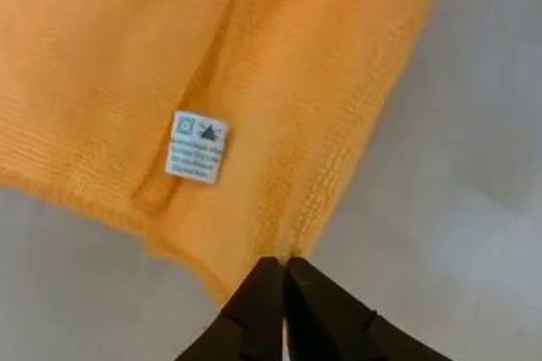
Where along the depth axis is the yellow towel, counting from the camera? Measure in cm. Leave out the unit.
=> 13
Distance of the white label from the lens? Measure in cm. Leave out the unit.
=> 14
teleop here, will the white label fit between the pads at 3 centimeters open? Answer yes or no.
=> yes
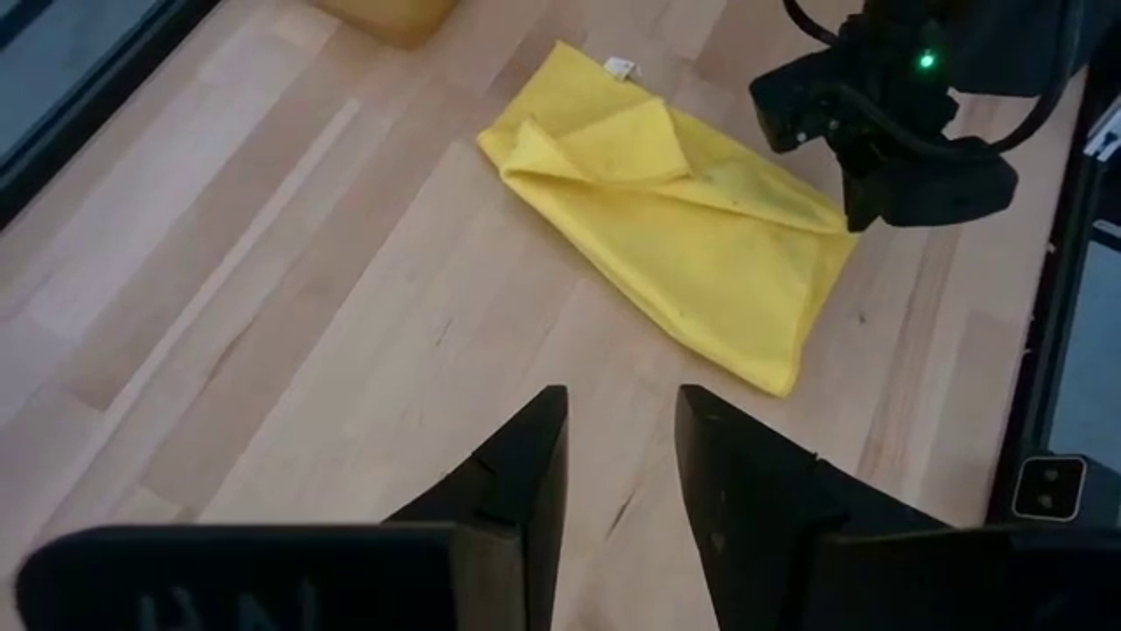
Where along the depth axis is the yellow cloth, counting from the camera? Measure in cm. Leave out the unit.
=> 43
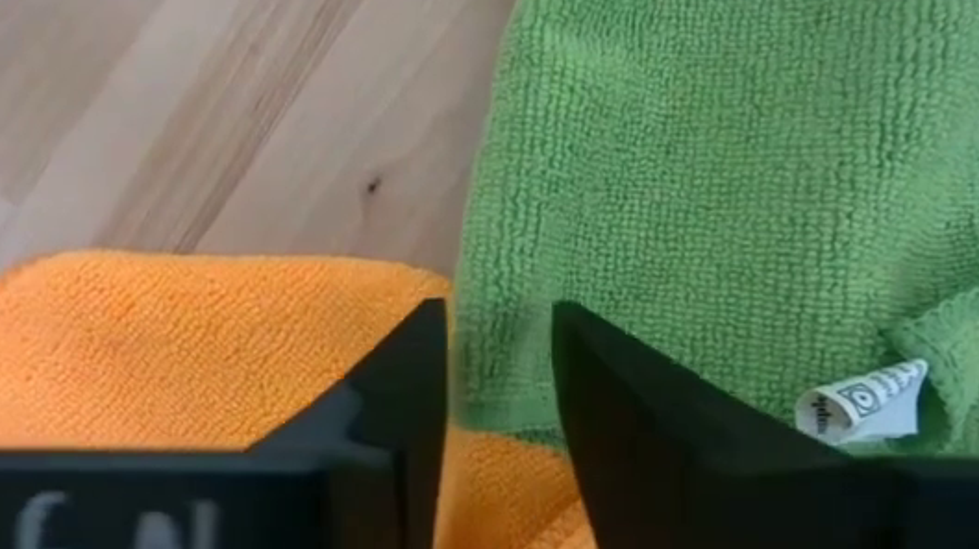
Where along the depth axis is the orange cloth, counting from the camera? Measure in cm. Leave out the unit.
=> 13
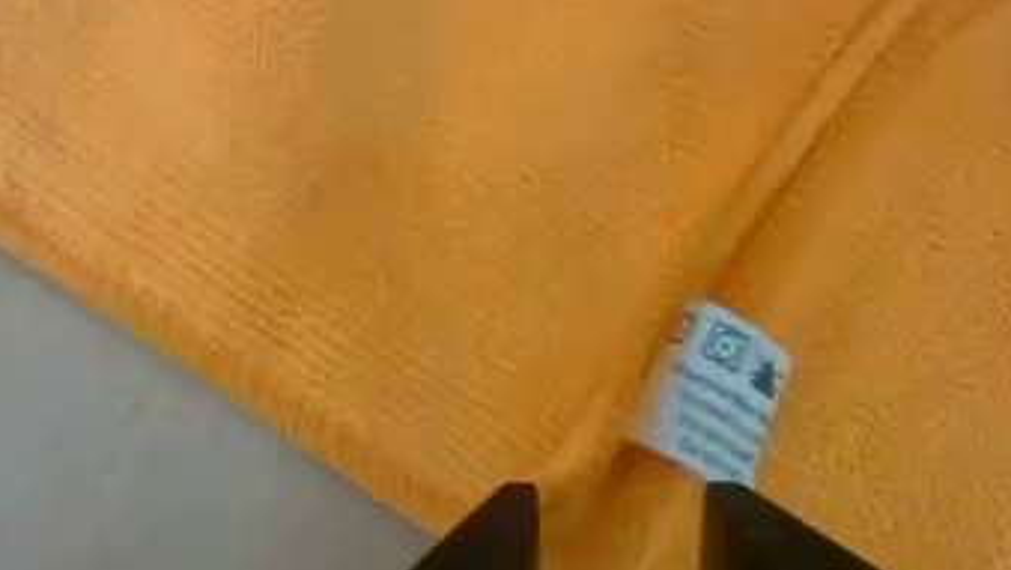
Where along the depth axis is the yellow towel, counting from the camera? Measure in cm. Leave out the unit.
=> 14
